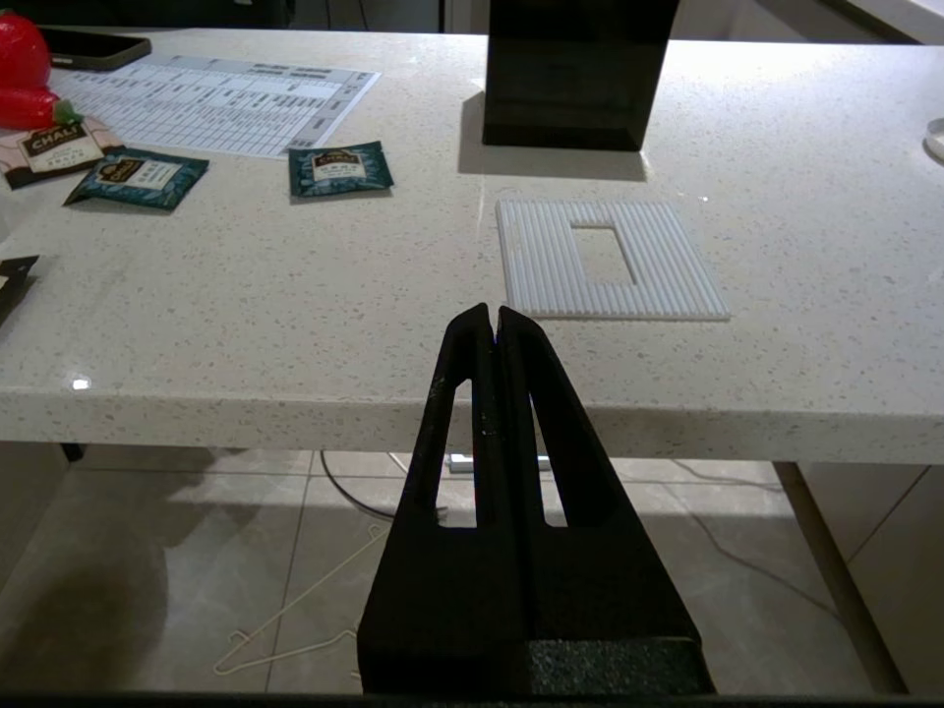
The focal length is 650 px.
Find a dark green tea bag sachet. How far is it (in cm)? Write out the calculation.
Pixel: (330, 170)
Edges: (290, 174), (386, 165)
Apparent span = sqrt((386 - 290)**2 + (174 - 165)**2) = 96 px
True span ~ 7.3 cm
Depth = focal length * true span / apparent span = 650 * 7.3 / 96 = 49.4 cm
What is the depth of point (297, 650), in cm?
108.4
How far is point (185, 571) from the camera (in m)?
1.183
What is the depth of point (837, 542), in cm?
112.6
